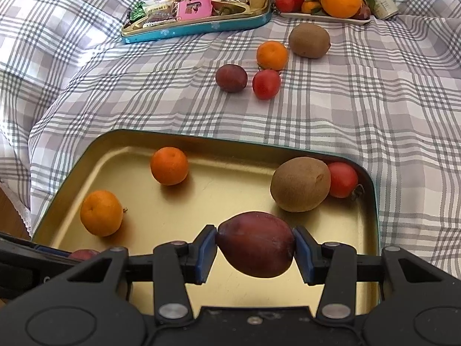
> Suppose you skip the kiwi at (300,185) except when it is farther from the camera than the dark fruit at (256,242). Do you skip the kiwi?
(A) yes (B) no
B
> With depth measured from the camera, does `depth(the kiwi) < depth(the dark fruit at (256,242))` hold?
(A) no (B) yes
A
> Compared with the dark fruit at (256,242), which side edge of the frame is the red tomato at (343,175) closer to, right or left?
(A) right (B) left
A
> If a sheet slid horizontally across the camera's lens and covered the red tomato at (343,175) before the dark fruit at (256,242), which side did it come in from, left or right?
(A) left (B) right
B
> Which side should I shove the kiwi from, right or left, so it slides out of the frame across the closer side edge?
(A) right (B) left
B
